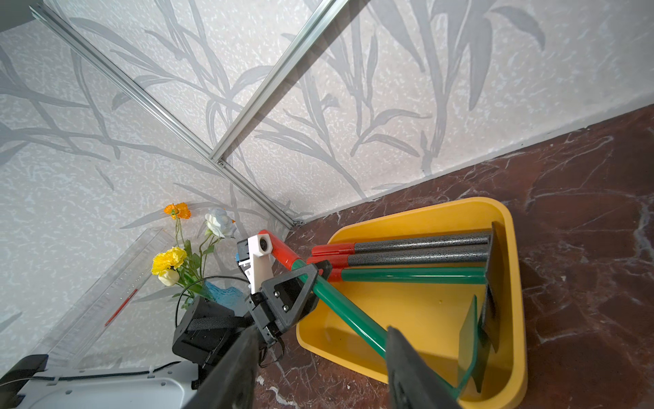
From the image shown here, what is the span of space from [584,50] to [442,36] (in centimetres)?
19.4

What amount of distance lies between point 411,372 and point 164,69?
2.757 feet

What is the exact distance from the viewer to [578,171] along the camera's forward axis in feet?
1.08

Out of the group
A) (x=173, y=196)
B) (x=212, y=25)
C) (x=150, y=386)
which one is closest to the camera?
(x=150, y=386)

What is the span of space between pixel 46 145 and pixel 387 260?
2.859 ft

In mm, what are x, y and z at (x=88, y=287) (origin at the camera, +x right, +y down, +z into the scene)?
(-589, 193, 586)

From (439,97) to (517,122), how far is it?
0.477ft

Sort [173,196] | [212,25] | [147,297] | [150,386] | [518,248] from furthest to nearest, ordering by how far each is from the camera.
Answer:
[173,196], [147,297], [212,25], [518,248], [150,386]

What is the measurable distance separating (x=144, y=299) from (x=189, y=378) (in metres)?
0.45

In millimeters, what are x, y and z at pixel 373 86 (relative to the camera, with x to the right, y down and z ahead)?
(112, -233, 480)

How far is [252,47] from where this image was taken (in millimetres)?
512

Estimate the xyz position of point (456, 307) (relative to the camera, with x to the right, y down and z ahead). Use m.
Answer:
(0.198, 0.137, 0.332)

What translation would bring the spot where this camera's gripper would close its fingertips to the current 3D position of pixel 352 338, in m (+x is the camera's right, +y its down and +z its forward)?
(0.061, 0.178, 0.329)

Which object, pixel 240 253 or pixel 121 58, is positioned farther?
pixel 121 58

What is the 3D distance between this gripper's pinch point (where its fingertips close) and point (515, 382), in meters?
0.22

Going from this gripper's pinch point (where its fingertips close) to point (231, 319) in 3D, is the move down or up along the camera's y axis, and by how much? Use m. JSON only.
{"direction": "down", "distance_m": 0.104}

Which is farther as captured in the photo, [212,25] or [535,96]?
[212,25]

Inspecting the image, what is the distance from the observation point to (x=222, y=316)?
1.123 ft

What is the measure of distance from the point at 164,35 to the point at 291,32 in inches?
13.79

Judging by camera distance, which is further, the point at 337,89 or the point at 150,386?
the point at 337,89

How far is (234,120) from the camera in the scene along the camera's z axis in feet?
2.10

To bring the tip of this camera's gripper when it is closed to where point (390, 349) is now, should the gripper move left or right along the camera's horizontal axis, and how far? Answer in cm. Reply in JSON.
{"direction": "right", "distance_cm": 2.6}

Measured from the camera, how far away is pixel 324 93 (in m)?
0.53

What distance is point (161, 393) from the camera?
294 millimetres

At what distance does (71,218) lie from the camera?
0.59 metres

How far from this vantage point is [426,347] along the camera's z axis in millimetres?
328

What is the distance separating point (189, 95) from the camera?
682 mm
